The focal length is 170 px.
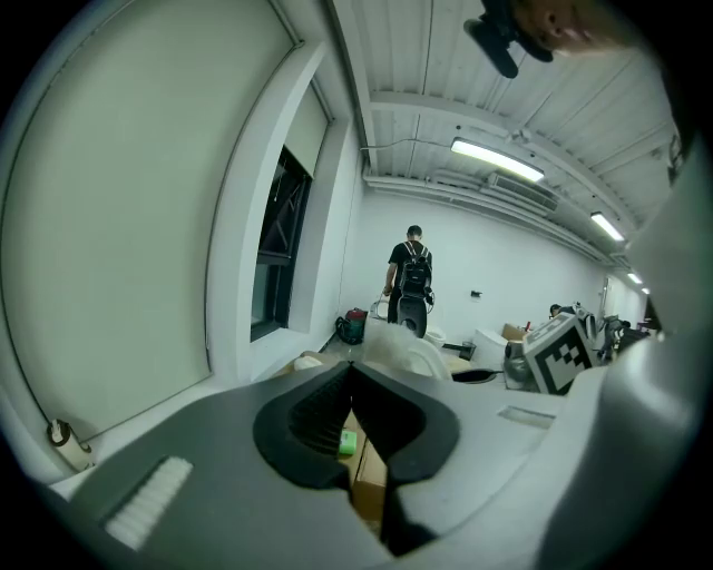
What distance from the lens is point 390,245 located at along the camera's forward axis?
280.9 centimetres

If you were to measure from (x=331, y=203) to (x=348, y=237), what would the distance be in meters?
0.822

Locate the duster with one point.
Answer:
[408,352]

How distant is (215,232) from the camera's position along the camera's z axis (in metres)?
0.600

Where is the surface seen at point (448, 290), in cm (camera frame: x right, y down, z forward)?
(164.9, 13.0, 269.7)

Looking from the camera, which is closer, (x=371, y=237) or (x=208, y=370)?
(x=208, y=370)

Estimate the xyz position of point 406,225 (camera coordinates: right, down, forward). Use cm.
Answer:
(90.4, -99.3, 274.9)

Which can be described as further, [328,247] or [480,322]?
[480,322]

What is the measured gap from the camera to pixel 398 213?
2755 mm

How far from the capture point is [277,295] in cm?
151.1

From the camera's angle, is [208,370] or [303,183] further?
[303,183]

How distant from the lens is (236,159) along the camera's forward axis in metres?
0.574

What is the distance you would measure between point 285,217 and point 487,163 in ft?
9.118

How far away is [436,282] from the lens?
272.5cm

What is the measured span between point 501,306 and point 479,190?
2112mm

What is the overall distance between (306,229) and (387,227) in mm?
1748

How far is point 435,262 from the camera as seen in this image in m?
2.710

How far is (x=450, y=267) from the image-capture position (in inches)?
105.24
